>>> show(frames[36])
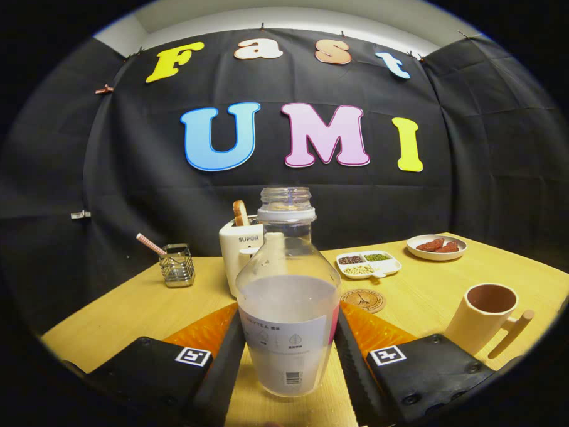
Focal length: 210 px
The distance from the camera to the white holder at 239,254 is 0.364 meters.
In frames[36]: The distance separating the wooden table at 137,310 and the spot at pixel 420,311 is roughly 0.529 meters.
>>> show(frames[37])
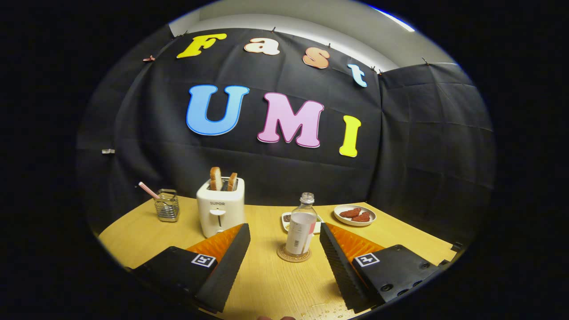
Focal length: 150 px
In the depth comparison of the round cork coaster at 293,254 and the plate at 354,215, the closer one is the round cork coaster.
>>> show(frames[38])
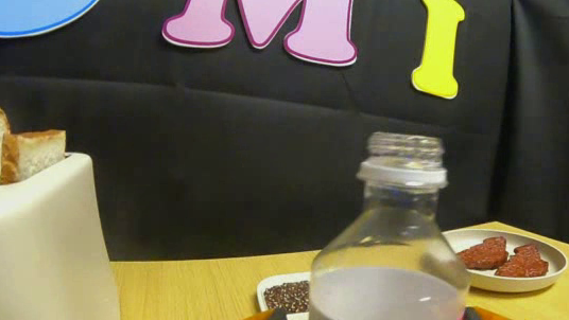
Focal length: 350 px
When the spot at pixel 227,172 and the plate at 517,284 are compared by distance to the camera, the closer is the plate at 517,284.
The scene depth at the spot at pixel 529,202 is 0.867 meters.
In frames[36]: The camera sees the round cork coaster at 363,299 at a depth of 0.319 meters.
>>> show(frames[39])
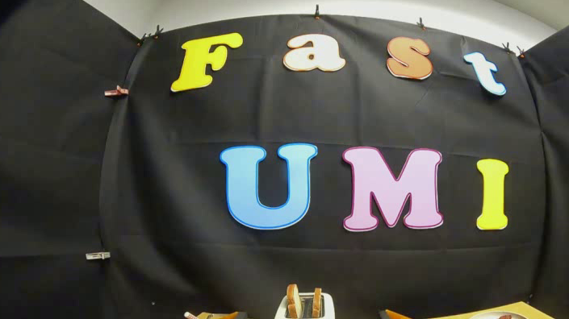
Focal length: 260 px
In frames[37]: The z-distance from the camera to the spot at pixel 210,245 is 0.088 meters.
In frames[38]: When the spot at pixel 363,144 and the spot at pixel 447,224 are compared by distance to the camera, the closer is the spot at pixel 363,144.
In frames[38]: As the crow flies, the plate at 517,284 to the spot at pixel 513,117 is 0.823 meters.
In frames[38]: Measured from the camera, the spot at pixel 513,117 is 0.921 meters away.
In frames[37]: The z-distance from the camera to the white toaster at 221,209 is 0.309 meters.
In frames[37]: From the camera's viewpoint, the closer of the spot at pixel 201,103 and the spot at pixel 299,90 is the spot at pixel 201,103.
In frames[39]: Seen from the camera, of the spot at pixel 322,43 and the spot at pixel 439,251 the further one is the spot at pixel 322,43.
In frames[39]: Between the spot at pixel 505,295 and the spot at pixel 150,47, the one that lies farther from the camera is the spot at pixel 150,47.
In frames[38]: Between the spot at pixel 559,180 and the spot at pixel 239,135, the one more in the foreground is the spot at pixel 239,135.
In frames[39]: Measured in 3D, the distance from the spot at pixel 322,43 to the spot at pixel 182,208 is 0.937 meters.
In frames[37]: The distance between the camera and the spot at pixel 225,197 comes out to 0.320 meters.
